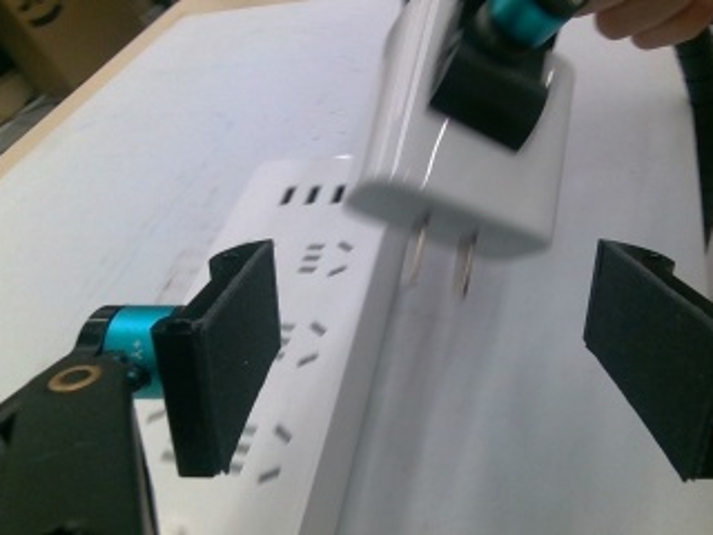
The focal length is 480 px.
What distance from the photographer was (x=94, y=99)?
1.648ft

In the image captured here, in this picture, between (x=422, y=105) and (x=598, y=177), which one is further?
(x=598, y=177)

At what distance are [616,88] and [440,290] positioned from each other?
187 millimetres

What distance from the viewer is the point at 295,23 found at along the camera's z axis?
0.497 meters

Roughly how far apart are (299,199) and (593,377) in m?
0.158

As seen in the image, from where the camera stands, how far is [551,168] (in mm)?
111

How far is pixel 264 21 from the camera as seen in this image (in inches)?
20.59

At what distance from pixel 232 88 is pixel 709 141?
0.364 metres

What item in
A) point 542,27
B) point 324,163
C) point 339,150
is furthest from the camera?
point 339,150

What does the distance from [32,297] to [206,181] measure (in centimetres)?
12.9

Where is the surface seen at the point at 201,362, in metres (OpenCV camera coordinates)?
(-0.021, 0.013, 0.066)

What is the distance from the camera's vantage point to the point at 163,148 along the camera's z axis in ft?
1.295

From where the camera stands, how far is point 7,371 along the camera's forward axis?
0.275m

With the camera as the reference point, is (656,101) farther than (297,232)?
Yes

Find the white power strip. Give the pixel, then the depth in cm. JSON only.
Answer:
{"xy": [308, 368], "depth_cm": 18.1}

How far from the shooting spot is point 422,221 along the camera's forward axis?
0.374 ft

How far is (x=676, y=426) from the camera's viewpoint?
0.077m

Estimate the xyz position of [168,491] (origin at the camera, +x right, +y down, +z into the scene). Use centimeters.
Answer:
(-6.3, 7.5, 16.5)
